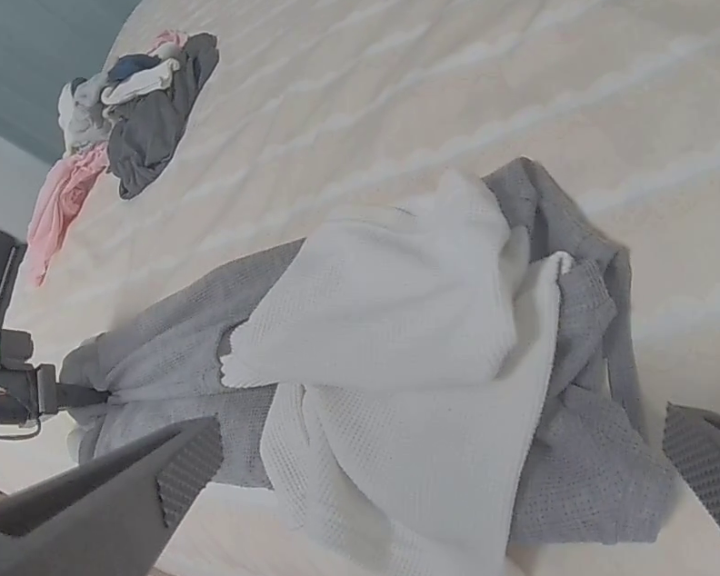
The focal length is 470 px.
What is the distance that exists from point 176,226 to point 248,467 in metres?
0.324

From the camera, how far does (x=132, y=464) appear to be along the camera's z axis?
76 mm

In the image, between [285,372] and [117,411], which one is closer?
[285,372]

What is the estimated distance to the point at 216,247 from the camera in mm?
478

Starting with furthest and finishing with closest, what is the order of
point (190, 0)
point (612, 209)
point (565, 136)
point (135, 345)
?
point (190, 0) > point (135, 345) > point (565, 136) > point (612, 209)

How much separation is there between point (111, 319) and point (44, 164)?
239.4cm

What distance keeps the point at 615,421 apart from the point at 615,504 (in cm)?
3.7

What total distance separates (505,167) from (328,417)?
18.6cm

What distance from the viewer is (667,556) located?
18.0 centimetres

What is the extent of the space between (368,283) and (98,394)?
1.242ft

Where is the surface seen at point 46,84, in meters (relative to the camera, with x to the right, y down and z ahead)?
(-1.519, -0.870, 1.897)

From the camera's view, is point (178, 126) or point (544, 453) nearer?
point (544, 453)

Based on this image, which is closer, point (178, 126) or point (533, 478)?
point (533, 478)

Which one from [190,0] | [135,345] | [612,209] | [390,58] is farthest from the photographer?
[190,0]

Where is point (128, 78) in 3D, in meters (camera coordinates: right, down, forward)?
(-0.388, -0.320, 0.684)

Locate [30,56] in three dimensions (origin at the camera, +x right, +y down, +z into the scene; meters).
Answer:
(-1.527, -0.940, 1.741)

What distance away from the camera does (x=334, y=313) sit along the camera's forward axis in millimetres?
282

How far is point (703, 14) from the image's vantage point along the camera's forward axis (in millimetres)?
212

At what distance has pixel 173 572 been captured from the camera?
433 millimetres

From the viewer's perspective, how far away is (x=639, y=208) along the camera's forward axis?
226 mm

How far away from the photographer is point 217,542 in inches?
14.47

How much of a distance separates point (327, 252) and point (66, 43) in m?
2.131

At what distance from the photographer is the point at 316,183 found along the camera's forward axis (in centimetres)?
40.6
